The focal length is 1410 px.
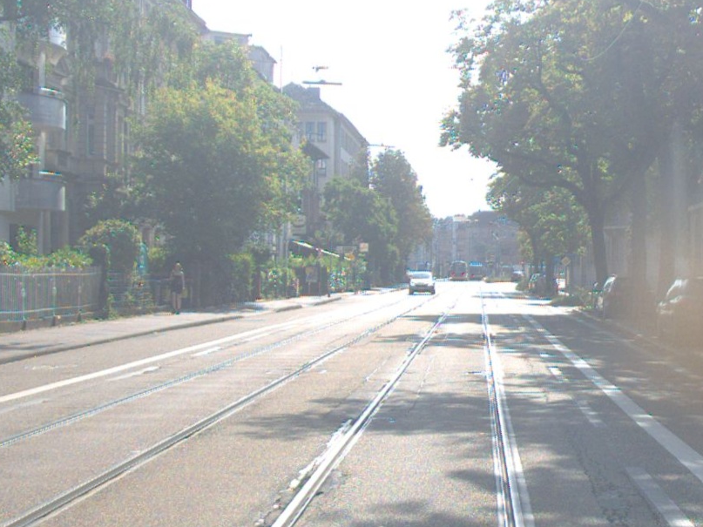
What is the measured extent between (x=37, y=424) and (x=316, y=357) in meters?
11.0

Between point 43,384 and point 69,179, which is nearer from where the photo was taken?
point 43,384

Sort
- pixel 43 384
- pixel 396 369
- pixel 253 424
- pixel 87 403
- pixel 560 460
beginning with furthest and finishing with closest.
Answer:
pixel 396 369 → pixel 43 384 → pixel 87 403 → pixel 253 424 → pixel 560 460

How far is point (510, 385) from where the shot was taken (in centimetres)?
1915

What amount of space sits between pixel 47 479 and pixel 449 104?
153 feet

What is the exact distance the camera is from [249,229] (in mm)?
60961

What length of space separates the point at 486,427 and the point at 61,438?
3.98 metres

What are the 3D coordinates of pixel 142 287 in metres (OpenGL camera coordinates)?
(-6.81, -0.75, -47.68)

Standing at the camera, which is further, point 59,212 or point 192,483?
point 59,212

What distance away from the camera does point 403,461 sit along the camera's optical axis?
11370 mm

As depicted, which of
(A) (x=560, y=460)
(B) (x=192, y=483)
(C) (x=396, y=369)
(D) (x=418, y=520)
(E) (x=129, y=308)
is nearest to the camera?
(D) (x=418, y=520)

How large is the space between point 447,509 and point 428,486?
939 mm

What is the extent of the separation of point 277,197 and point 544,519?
57.6 meters

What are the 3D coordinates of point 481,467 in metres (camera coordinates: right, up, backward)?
(1.01, -1.52, -10.96)

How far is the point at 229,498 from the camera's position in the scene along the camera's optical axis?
9.62 metres

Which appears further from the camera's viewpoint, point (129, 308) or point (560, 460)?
point (129, 308)

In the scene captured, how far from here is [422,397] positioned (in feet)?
55.9

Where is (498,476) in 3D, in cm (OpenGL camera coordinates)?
(110, -153, -1051)

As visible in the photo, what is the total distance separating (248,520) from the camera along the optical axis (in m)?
8.81

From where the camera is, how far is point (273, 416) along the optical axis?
14982mm

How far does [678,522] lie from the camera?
8402 mm

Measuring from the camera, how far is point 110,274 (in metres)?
42.7

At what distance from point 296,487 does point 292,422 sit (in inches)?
171
